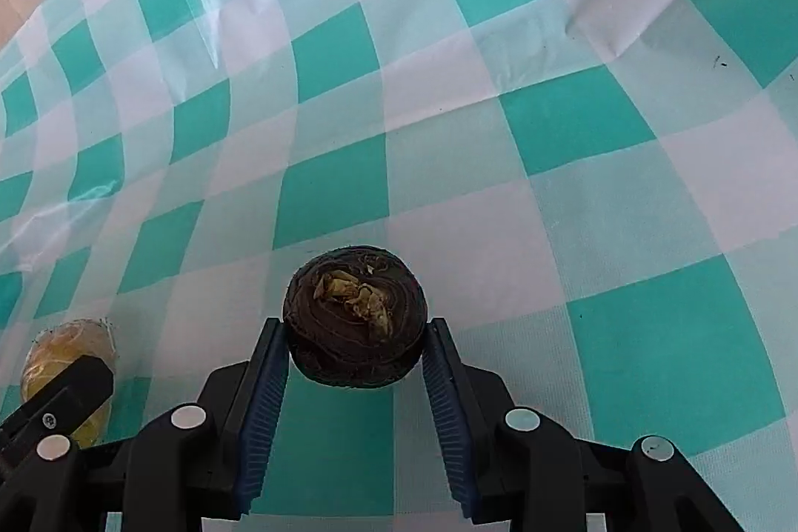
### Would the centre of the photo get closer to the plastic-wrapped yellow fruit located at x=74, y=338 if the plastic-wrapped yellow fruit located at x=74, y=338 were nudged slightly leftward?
no

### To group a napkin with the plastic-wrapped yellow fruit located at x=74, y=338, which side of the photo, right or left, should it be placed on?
left

